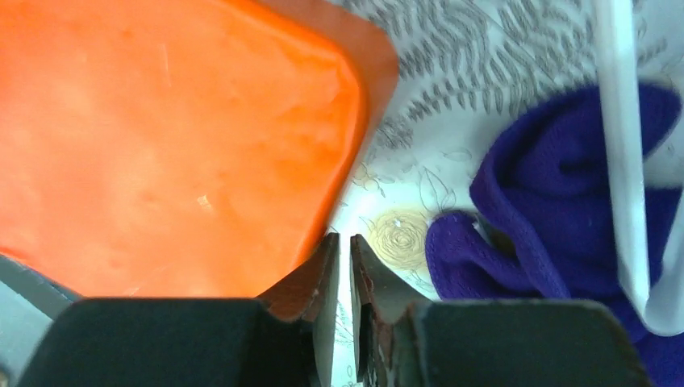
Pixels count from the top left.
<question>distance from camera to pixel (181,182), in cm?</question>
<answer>15.5 centimetres.</answer>
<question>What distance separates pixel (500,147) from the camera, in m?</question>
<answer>0.142 metres.</answer>
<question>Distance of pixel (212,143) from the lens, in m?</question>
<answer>0.145 metres.</answer>
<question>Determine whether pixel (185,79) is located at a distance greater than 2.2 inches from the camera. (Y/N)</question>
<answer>Y.</answer>
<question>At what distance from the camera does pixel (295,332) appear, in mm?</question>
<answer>62 millimetres.</answer>
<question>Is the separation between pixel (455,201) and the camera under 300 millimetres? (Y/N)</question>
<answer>Y.</answer>
